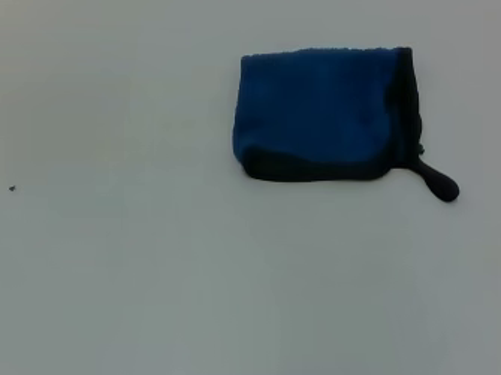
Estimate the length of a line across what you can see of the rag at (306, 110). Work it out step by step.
Real span ≈ 12.6 cm
Opposite edges: (237, 102), (421, 124)
Span in the image = √((421 − 237)² + (124 − 102)²) = 185 px
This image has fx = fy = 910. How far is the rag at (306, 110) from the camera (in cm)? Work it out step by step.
Depth = focal length × real span / span in the image = 910 × 12.6 / 185 = 62.0 cm
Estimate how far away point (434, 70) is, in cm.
65.4
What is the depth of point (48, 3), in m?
0.700
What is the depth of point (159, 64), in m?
0.662
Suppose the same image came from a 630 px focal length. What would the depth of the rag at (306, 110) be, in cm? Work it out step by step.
Depth = focal length × real span / span in the image = 630 × 12.6 / 185 = 42.9 cm
